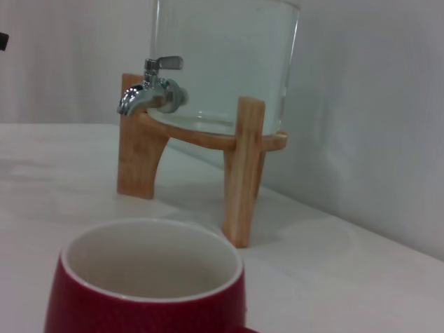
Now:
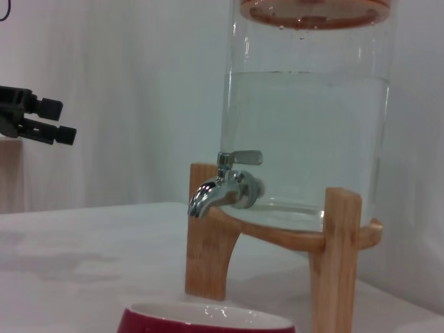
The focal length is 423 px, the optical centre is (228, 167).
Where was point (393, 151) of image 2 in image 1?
[307, 77]
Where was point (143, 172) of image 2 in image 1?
[79, 94]
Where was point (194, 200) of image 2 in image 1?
[122, 101]
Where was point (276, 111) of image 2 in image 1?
[200, 24]
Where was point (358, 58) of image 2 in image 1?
out of view
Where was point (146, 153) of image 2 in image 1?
[83, 75]
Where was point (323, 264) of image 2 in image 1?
[233, 161]
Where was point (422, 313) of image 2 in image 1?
[317, 213]
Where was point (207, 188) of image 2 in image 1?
[135, 90]
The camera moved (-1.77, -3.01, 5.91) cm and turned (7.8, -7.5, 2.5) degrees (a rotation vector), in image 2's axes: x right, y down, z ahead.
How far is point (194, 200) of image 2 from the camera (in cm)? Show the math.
Match in image 1: (122, 101)
Lens distortion: small
Corrected for the turn = (122, 101) rotated by (-7.8, 7.5, -2.5) degrees = (179, 163)
Parallax in y = 163 − 200 = -37 px
Pixels from centre = 163 − 167 = -4 px
Depth = (focal length × move down − pixels from centre × move ahead) / parallax = (423 × (-3.01) − (-4) × 5.91) / (-37) = (-1273.23 − (-23.64)) / (-37) = -1249.59 / (-37) = 33.8 cm
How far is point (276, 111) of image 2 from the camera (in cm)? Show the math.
Match in image 1: (200, 24)
Lens distortion: small
Corrected for the turn = (200, 24) rotated by (-7.8, 7.5, -2.5) degrees = (251, 86)
Parallax in x = 251 − 276 = -25 px
Pixels from centre = 251 − 228 = 23 px
Depth = (focal length × move right − pixels from centre × move ahead) / parallax = (423 × (-1.77) − 23 × 5.91) / (-25) = (-748.71 − 135.93) / (-25) = -884.64 / (-25) = 35.4 cm
